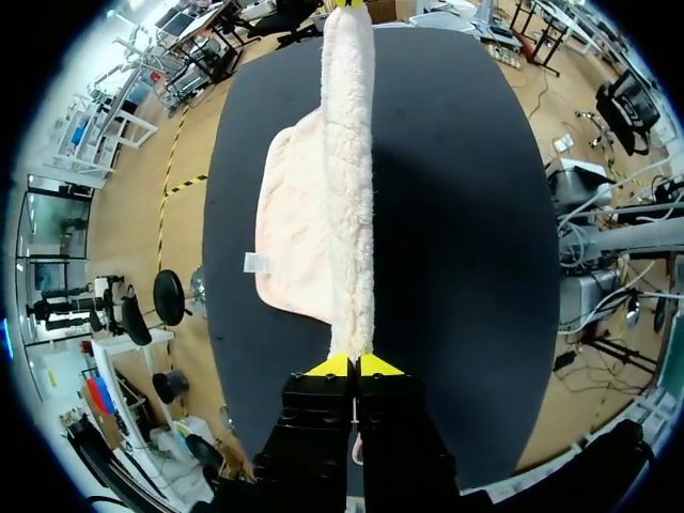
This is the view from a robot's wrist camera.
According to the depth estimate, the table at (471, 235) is 30.6 centimetres from the camera.
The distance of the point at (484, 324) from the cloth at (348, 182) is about 30.8 centimetres.
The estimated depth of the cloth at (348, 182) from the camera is 12.0 centimetres.
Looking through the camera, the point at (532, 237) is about 28.5 centimetres away.
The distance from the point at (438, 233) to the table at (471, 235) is 5.4 centimetres.
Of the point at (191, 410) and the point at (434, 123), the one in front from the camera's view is the point at (434, 123).
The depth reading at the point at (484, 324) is 30.0 centimetres.
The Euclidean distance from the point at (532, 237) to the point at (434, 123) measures 25.5 centimetres.
